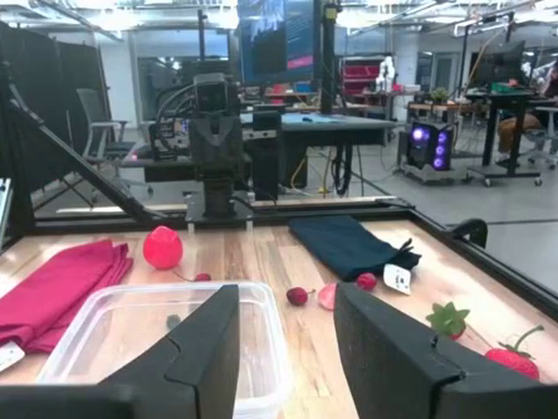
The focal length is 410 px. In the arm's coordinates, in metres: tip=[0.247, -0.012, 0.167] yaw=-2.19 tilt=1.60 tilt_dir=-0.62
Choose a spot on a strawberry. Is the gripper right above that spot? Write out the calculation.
Strawberry: at (446, 318)
Where the gripper would land: below the picture
Gap right in the picture: about 0.191 m
Gap up in the picture: about 0.259 m
Picture right, in the arm's axes = (cos(yaw), sin(yaw)) = (cos(-2.19), sin(-2.19)) = (-0.580, -0.814)
Picture up, in the arm's axes = (-sin(yaw), cos(yaw)) = (0.814, -0.580)
Move = gap right * picture right + gap up * picture up = 0.191 * (-0.580, -0.814) + 0.259 * (0.814, -0.580) = (0.100, -0.306) m
Goal = tip + move = (0.247, -0.012) + (0.100, -0.306) = (0.347, -0.318) m
Length of the move = sqrt(0.100^2 + (-0.306)^2) = 0.322 m
Lined up (within 0.02 m)? 0.322 >= 0.02, so no
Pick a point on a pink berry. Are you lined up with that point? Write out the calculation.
Pink berry: at (368, 276)
Where the gripper would land: below the picture
Gap right in the picture: about 0.147 m
Gap up in the picture: about 0.379 m
Picture right, in the arm's axes = (cos(yaw), sin(yaw)) = (cos(-2.19), sin(-2.19)) = (-0.580, -0.814)
Picture up, in the arm's axes = (-sin(yaw), cos(yaw)) = (0.814, -0.580)
Move = gap right * picture right + gap up * picture up = 0.147 * (-0.580, -0.814) + 0.379 * (0.814, -0.580) = (0.223, -0.339) m
Goal = tip + move = (0.247, -0.012) + (0.223, -0.339) = (0.470, -0.351) m
Length of the move = sqrt(0.223^2 + (-0.339)^2) = 0.406 m
Lined up (within 0.02 m)? 0.406 >= 0.02, so no
